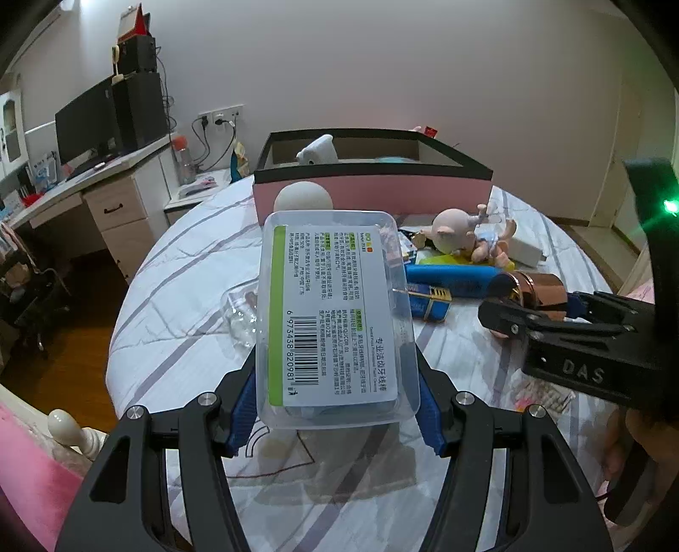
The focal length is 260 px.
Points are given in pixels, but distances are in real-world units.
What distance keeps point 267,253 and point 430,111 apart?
1.56m

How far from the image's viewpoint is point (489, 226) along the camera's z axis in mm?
268

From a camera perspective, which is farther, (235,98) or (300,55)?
(235,98)

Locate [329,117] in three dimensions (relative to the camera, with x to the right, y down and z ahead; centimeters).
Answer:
(-2.3, -84.2, 117.7)

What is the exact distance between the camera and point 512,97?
109.8cm

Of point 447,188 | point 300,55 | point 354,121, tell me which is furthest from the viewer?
point 354,121

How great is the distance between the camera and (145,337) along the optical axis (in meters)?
0.15

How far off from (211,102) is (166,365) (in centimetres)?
139.1

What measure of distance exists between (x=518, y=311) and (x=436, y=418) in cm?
9.6

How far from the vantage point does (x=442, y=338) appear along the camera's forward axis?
15.6 centimetres

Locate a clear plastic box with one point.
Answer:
[335,306]

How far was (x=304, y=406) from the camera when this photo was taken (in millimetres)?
79

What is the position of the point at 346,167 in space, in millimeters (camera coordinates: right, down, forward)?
(13, -109, 239)

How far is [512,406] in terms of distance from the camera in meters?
0.11

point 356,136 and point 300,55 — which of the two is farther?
point 300,55

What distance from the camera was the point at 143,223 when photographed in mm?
839

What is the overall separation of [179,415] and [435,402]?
3.20 inches

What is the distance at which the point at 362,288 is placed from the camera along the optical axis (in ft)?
0.32
